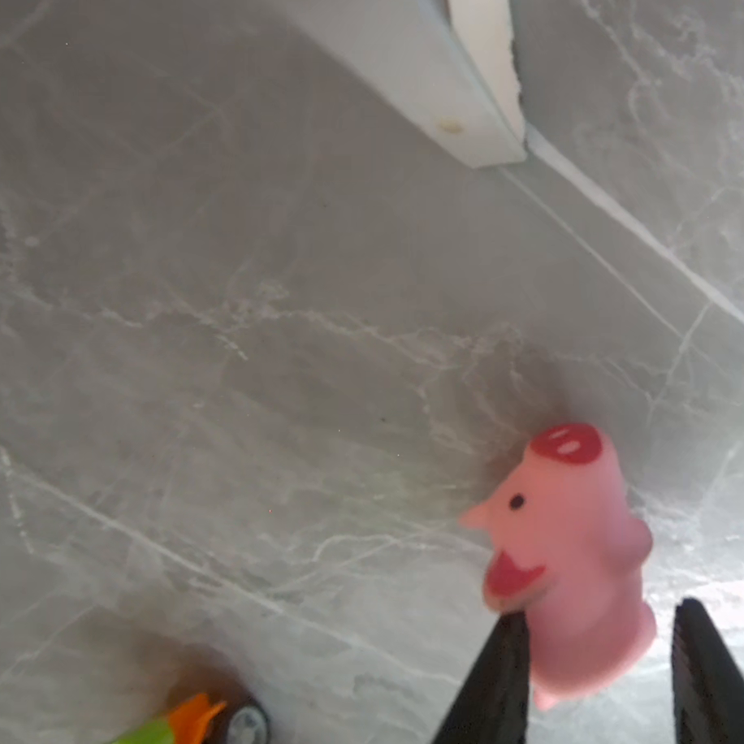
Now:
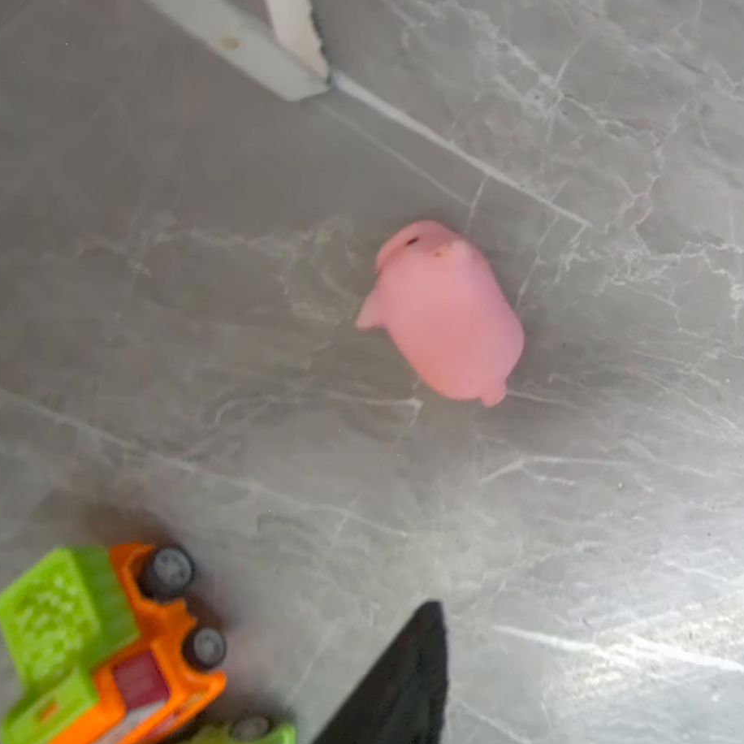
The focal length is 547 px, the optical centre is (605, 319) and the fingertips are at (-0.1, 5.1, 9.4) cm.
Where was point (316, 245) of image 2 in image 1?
[473, 356]
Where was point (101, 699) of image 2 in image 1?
out of view
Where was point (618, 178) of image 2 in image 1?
out of view
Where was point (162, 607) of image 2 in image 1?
out of view
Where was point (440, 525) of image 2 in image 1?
[581, 717]
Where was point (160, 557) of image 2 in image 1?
[233, 723]
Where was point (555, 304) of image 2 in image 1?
out of view
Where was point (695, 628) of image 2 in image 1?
out of view
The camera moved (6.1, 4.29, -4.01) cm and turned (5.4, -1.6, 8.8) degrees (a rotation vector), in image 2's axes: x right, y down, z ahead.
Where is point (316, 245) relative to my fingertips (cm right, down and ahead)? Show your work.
Match in image 1: (473, 356)
Lens distortion: small
With the camera's turn undone = (473, 356) rotated by (-5.4, 1.6, -8.8) degrees = (499, 427)
Shift in x = 499 - 316 = 183 px
Pixels from centre = 499 - 605 = -106 px
Depth = (focal length * move right - pixels from centre * move ahead) / shift = (547 * 6.1 - (-106) * (-4.01)) / 183 = (3336.7 - 425.06) / 183 = 2911.64 / 183 = 15.9 cm
Right of the camera: about -8.3 cm
Down from the camera: about -2.0 cm
Offset = (right, down, depth) - fingertips = (-8.3, -2.0, 15.9) - (-0.1, 5.1, 9.4) = (-8.2, -7.1, 6.5) cm
Is that point where the fingertips would close? no
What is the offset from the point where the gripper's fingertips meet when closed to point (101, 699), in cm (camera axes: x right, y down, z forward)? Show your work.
Match in image 1: out of view, so can't triangulate
Depth by eye: about 12.8 cm
Right of the camera: about -11.8 cm
Down from the camera: about 8.3 cm
Offset = (right, down, depth) - fingertips = (-11.8, 8.3, 12.8) - (-0.1, 5.1, 9.4) = (-11.7, 3.2, 3.4) cm
Is that point where the fingertips would close? no
